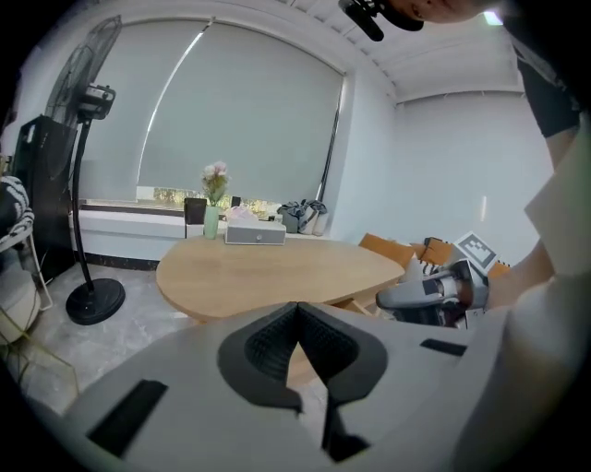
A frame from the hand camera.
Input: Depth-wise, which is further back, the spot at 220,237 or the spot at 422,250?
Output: The spot at 422,250 lies farther out.
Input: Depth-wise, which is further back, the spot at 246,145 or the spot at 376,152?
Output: The spot at 376,152 lies farther out.
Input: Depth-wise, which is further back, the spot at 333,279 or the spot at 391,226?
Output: The spot at 391,226 lies farther out.
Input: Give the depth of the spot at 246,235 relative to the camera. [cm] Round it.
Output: Its depth is about 49cm.
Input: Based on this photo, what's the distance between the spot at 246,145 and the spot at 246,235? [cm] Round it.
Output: It's about 92cm.
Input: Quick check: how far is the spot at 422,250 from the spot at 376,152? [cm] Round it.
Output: Around 122cm, point to point.
